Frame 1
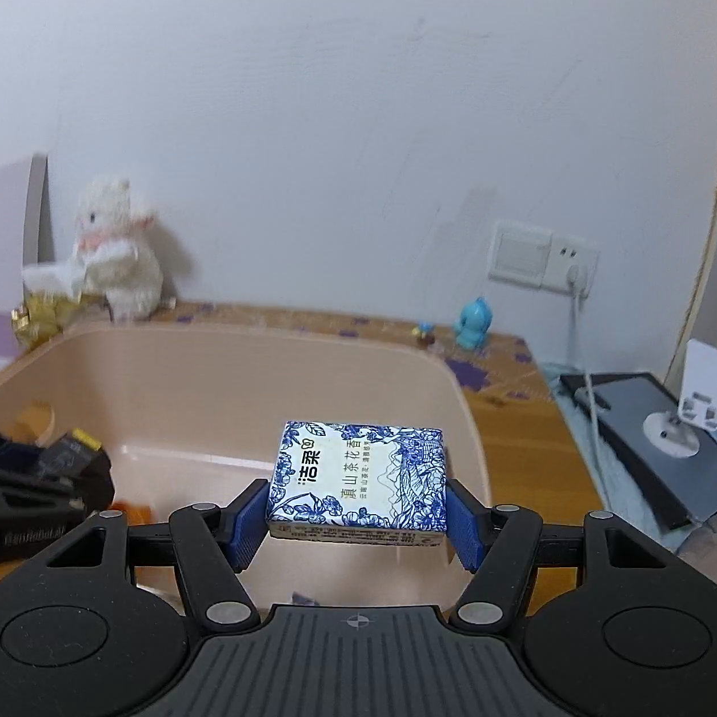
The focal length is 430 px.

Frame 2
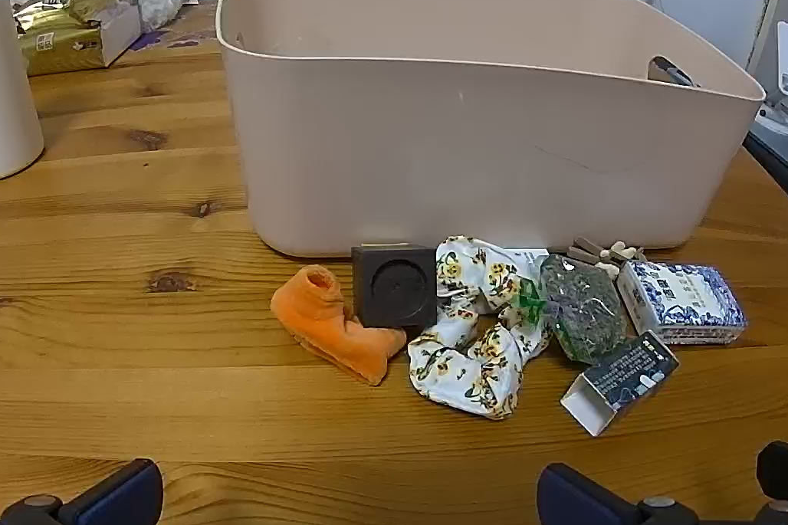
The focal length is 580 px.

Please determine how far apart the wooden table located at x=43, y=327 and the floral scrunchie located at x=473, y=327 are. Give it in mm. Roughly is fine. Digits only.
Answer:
210
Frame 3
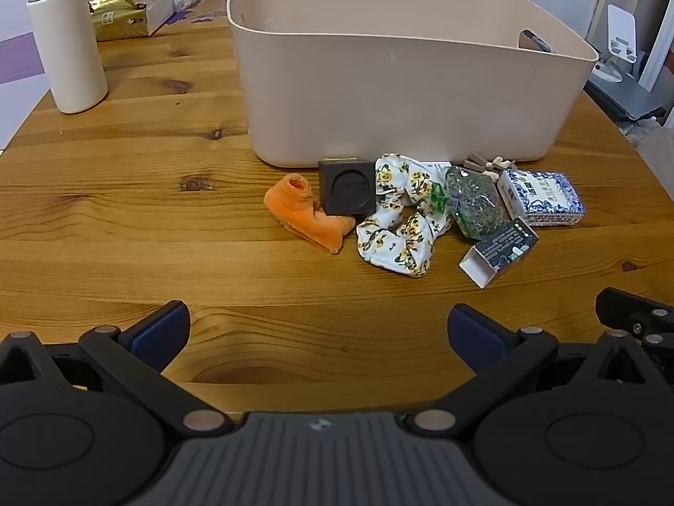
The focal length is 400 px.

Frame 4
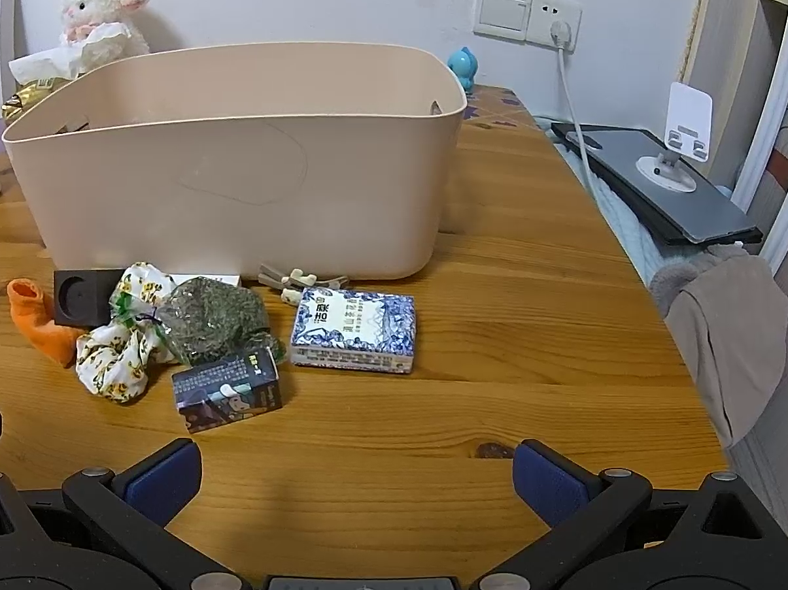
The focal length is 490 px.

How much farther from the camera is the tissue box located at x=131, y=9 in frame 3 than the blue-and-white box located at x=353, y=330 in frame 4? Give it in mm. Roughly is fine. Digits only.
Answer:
212
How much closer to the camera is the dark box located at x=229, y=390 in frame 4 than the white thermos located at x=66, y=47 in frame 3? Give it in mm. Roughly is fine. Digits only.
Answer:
84
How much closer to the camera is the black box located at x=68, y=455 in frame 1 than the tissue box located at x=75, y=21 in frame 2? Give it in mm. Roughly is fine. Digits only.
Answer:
274
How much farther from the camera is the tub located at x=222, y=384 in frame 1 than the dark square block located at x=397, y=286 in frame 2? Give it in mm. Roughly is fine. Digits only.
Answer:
69
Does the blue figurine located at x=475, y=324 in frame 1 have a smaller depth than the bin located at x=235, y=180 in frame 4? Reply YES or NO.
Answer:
NO
